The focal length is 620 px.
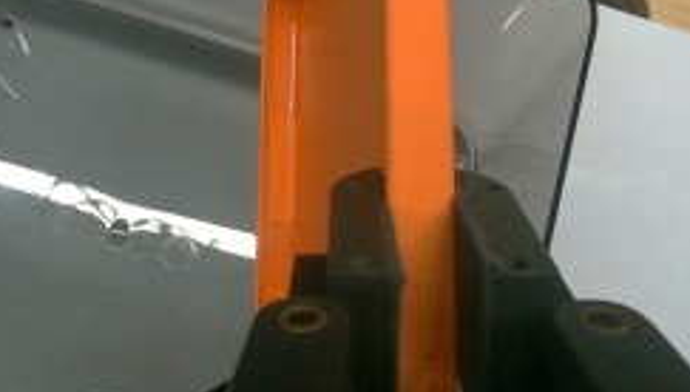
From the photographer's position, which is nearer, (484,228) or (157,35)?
(484,228)

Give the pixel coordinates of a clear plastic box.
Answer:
[44, 205]

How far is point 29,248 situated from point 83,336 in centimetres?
3.6

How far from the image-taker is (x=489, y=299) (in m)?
0.074

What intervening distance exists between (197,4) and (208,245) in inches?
3.89

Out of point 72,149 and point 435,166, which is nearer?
point 435,166

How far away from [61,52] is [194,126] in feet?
0.196

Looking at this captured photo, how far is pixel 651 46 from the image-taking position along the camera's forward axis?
25.6 cm

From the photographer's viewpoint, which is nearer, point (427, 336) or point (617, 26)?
point (427, 336)

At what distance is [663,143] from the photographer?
0.797 feet

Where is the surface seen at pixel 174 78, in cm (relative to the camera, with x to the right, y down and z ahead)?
(-6.5, -4.5, 23.7)

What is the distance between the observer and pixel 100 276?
212mm

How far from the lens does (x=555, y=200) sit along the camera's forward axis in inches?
4.90

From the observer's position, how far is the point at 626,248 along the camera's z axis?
22.9cm

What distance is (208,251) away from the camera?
0.714 feet

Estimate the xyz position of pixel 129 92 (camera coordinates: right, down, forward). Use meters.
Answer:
(-0.081, -0.039, 0.234)

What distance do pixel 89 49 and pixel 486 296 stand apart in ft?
0.693

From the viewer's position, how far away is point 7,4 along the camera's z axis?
241 mm
